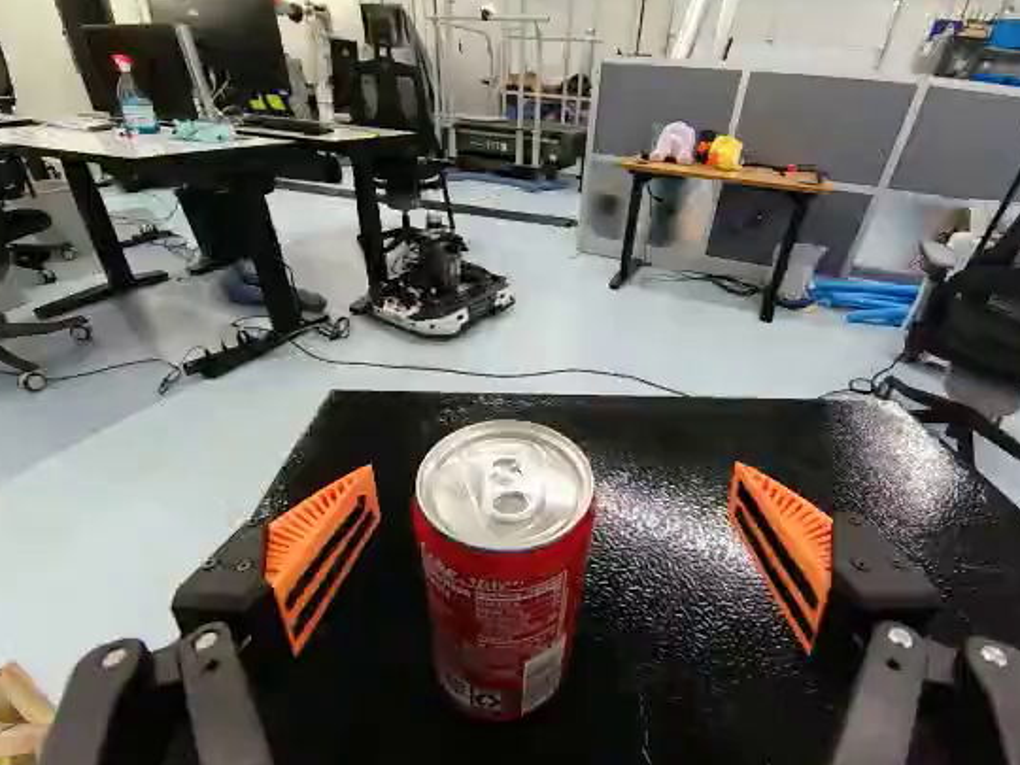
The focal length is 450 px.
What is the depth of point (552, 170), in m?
5.219
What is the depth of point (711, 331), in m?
2.359
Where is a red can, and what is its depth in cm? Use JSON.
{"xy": [503, 501], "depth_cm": 14.1}
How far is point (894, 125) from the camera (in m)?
2.381
